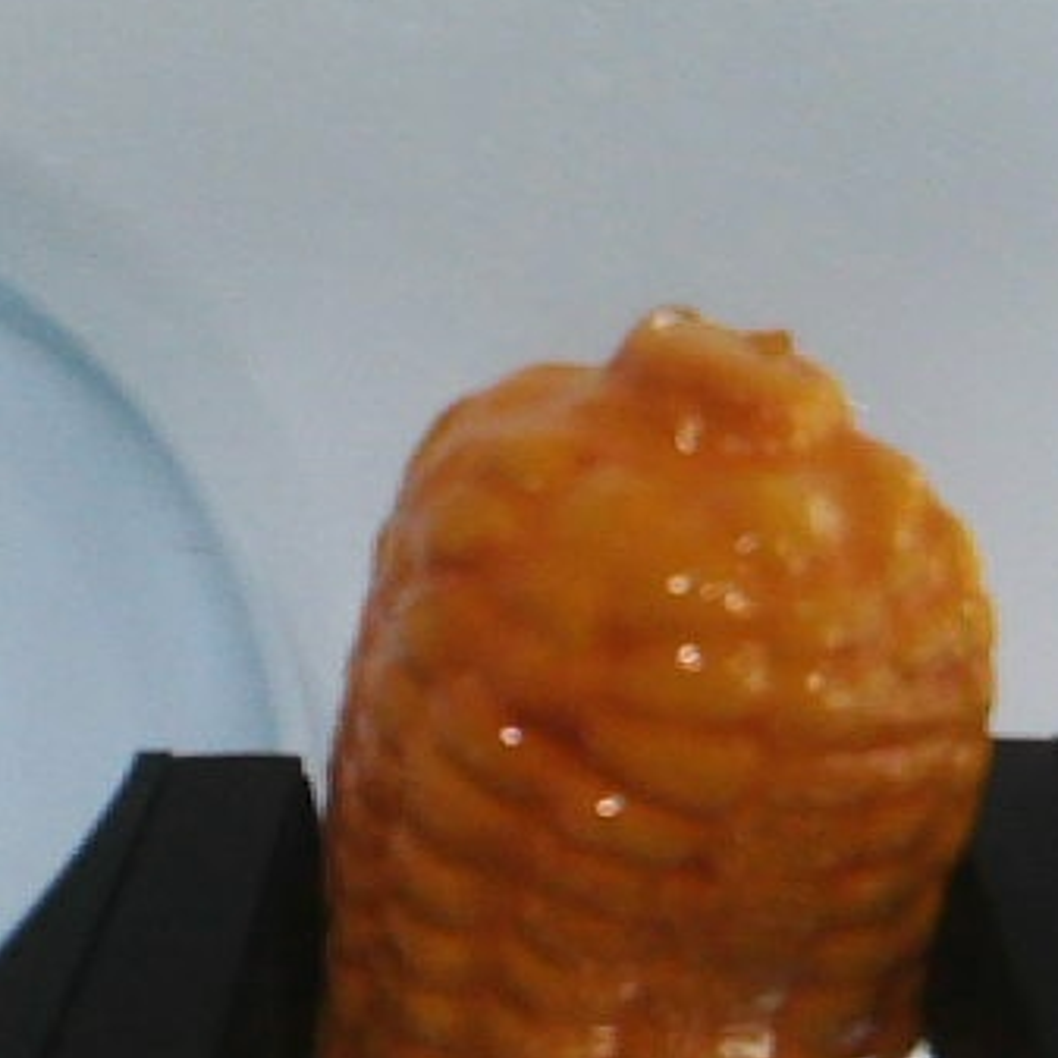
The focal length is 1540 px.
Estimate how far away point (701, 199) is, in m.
0.23
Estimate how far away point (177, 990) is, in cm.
8.5
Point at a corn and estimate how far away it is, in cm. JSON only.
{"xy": [667, 745], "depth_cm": 8.9}
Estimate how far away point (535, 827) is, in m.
0.09
